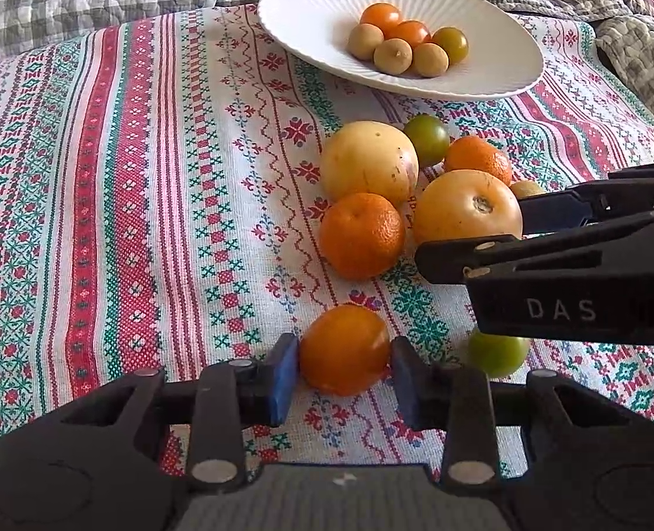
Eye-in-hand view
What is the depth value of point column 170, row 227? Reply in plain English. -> Somewhere near 19.3 centimeters.
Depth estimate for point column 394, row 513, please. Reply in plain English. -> The depth is 5.4 centimeters.
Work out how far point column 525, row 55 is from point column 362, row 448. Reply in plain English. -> approx 28.8 centimeters
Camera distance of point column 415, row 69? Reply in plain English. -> About 27.8 centimeters.
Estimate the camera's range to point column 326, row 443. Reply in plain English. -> About 15.1 centimeters from the camera.
